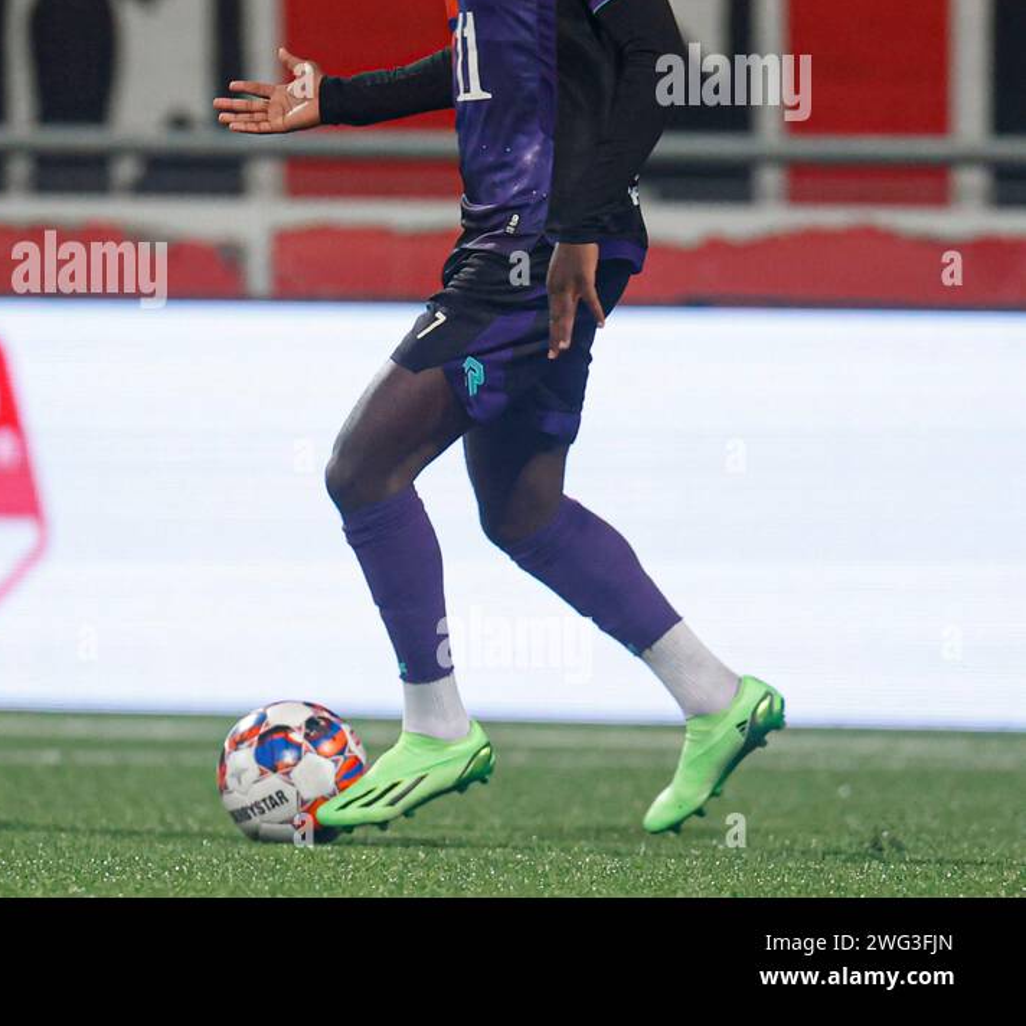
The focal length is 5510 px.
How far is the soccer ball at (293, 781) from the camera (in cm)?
943.7
